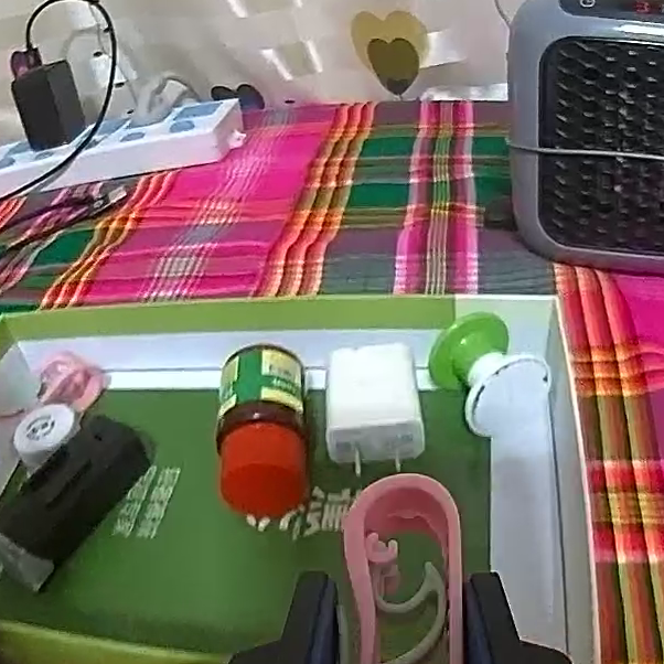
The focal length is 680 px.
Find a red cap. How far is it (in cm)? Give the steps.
Pixel: (264, 466)
Endpoints: (263, 422), (263, 517)
Size in the image = 517 − 422 = 95 px
Real size ≈ 3.0 cm
Depth = focal length × real size ÷ size in the image = 680 × 3.0 ÷ 95 = 21.5 cm
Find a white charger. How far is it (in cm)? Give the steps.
Pixel: (368, 392)
Endpoints: (325, 411), (418, 400)
Size in the image = √((418 − 325)² + (411 − 400)²) = 94 px
Real size ≈ 3.1 cm
Depth = focal length × real size ÷ size in the image = 680 × 3.1 ÷ 94 = 22.4 cm
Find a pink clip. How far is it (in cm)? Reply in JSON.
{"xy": [405, 501], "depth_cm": 12.6}
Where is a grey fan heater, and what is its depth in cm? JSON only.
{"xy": [638, 93], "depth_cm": 24.3}
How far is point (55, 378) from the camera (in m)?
0.255
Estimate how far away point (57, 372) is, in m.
0.261
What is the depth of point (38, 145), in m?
0.460
